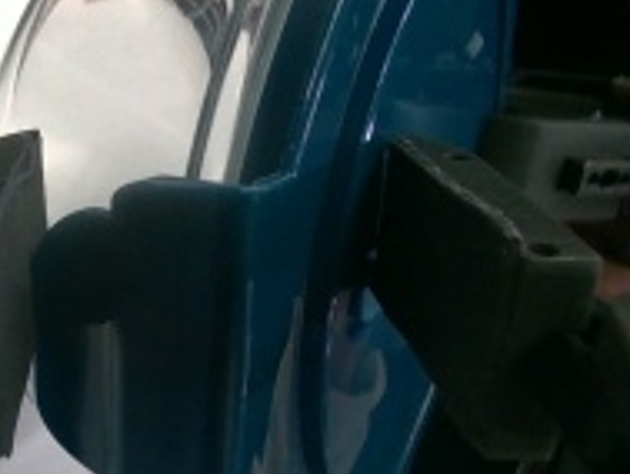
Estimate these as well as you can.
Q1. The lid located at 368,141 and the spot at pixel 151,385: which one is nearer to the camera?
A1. In the comparison between the lid located at 368,141 and the spot at pixel 151,385, the closer to the camera is the spot at pixel 151,385.

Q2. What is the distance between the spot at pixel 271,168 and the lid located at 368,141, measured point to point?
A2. Measured in 3D, the distance from the spot at pixel 271,168 to the lid located at 368,141 is 2.5cm.

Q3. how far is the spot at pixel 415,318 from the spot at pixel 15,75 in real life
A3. The distance separating the spot at pixel 15,75 and the spot at pixel 415,318 is roughly 10.4cm.

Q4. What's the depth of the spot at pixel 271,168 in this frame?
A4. The spot at pixel 271,168 sits 9.4cm from the camera.

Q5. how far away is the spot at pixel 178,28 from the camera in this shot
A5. From the lens, the spot at pixel 178,28 is about 12.2cm away.

